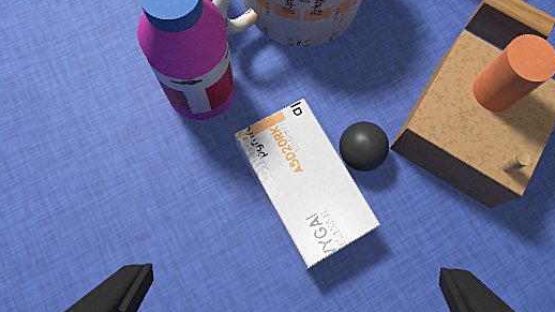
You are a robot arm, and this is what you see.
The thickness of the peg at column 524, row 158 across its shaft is 0.8 centimeters.
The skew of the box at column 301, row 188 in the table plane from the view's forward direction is 32°.
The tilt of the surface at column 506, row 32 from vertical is 0°.
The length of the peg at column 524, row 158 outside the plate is 2.1 centimeters.
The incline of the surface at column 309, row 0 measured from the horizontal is 90°.
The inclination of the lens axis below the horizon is 75°.
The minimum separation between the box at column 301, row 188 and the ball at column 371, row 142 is 0.4 centimeters.
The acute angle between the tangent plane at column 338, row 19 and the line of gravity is 3°.
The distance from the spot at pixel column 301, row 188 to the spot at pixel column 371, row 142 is 5.4 centimeters.
